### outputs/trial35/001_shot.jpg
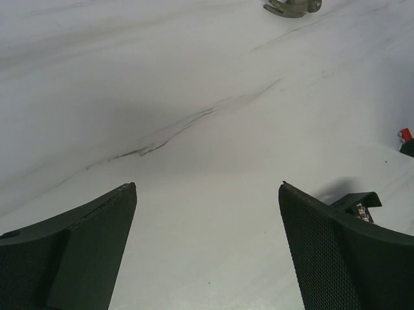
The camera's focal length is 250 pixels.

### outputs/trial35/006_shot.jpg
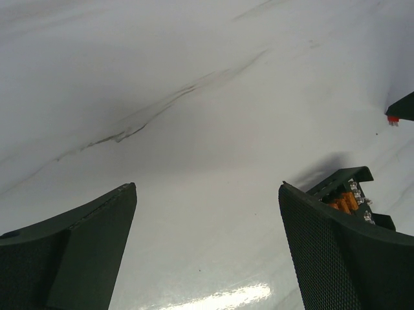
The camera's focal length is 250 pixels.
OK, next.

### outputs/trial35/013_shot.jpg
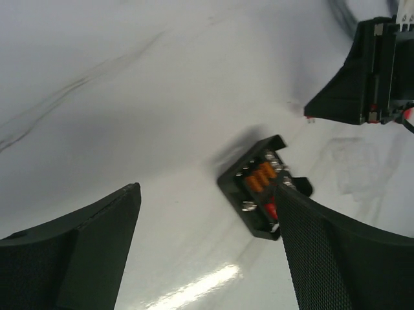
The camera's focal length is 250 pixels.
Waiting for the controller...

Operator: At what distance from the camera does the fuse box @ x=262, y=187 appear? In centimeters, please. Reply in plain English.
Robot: The distance from the camera to the fuse box @ x=262, y=187 is 26.3 cm.
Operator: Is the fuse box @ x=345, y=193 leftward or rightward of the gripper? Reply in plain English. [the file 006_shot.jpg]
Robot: The side of the gripper that the fuse box @ x=345, y=193 is on is the right.
